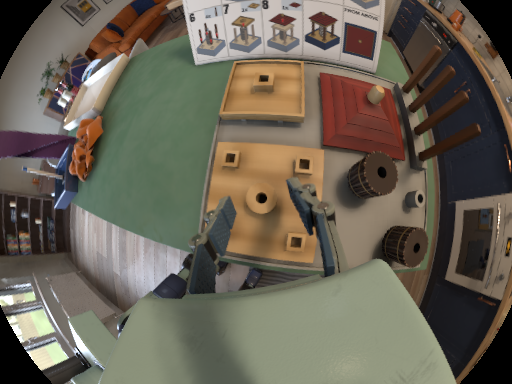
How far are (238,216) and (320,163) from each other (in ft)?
0.457

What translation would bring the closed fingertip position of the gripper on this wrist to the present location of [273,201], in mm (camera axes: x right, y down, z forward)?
(17, -1, 43)

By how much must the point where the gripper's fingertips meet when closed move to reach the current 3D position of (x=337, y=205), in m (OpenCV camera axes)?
(0.114, 0.007, 0.056)

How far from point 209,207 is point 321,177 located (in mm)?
168

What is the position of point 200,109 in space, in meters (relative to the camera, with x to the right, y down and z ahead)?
(-0.109, -0.162, 0.291)

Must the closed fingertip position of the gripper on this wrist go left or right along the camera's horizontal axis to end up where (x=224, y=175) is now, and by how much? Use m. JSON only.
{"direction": "left", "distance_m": 0.052}

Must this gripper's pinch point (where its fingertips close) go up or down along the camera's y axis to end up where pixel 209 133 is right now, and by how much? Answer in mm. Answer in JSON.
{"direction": "up", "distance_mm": 117}

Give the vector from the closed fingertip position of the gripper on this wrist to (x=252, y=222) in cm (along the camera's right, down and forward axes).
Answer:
(-1.0, 2.9, 6.2)

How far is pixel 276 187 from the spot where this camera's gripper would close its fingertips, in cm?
7.0

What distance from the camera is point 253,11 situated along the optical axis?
0.195 m

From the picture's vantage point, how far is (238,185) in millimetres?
241

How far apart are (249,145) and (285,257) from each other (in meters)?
0.170

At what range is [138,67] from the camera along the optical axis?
371 millimetres

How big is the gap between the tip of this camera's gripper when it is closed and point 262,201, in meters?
0.074

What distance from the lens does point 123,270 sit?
4.103ft

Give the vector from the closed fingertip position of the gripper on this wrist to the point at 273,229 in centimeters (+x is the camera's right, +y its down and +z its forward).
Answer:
(1.9, 3.8, 5.6)

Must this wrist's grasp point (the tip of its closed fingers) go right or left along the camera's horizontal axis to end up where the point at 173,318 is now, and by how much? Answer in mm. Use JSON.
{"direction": "left", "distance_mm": 31}

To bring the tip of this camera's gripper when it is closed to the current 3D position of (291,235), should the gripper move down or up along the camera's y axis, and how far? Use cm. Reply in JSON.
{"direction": "down", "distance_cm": 4.3}

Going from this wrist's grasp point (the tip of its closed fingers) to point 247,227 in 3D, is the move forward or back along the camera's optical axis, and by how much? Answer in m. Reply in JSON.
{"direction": "forward", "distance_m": 0.062}

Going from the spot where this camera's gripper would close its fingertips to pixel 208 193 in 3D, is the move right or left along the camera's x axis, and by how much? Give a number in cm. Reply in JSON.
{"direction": "left", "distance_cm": 7.9}
